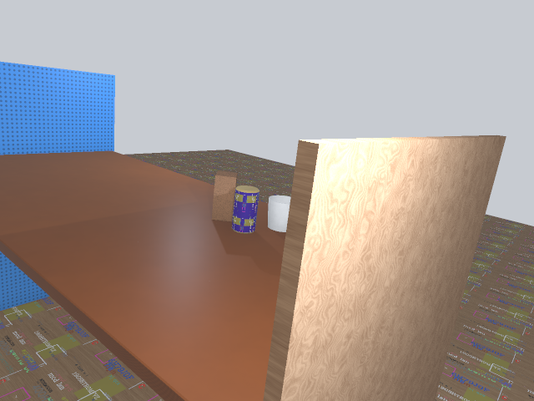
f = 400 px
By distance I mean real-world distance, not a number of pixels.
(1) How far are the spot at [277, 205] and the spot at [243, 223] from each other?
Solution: 114 mm
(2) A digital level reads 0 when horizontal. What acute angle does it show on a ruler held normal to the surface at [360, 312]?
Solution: 0 degrees
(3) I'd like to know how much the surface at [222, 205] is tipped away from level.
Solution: 90 degrees
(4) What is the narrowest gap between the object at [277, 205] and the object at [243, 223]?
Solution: 45 mm
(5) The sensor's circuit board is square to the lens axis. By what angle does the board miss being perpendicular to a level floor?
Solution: 15 degrees
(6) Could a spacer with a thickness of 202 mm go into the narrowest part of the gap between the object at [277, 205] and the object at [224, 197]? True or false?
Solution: False
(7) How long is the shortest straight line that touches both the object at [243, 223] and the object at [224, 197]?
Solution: 37 mm
